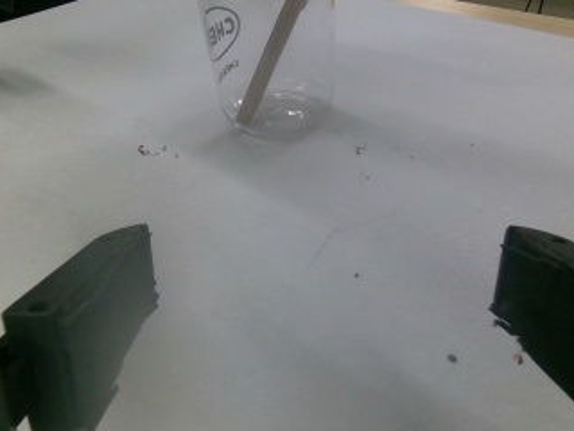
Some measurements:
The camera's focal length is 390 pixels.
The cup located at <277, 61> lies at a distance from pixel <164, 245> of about 11.5 centimeters.
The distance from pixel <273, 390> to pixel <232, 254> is 6.5 centimeters.
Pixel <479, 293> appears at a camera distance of 15.5 centimeters.
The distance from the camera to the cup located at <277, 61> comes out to 21.3 centimeters.
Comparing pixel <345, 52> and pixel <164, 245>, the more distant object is pixel <345, 52>.
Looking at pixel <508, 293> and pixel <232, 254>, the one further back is pixel <232, 254>.
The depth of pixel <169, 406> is 13.2 centimeters.
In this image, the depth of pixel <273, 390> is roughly 13.3 centimeters.
